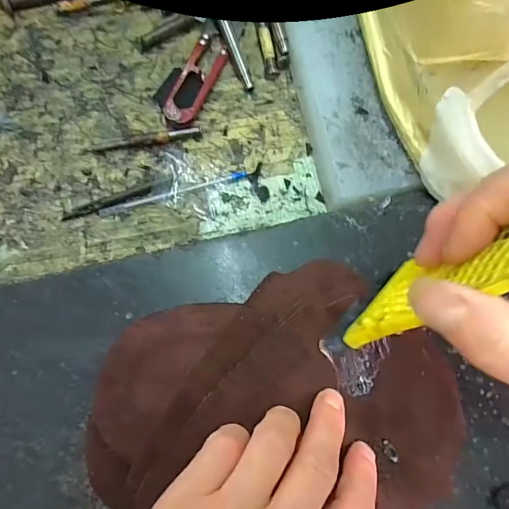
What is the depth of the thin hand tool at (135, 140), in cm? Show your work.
Edges: (84, 150), (201, 131)
True span across the line of sight ≈ 7.9 cm
Span in the image = √((201 - 84)² + (150 - 131)²) = 119 px
Focal length ≈ 400 px
Distance from the camera = focal length × true span / span in the image = 400 × 7.9 / 119 = 26.6 cm
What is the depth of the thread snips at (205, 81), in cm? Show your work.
Edges: (221, 42), (176, 125)
True span across the line of sight ≈ 6.6 cm
Span in the image = √((221 - 176)² + (125 - 42)²) = 94 px
Distance from the camera = focal length × true span / span in the image = 400 × 6.6 / 94 = 28.1 cm
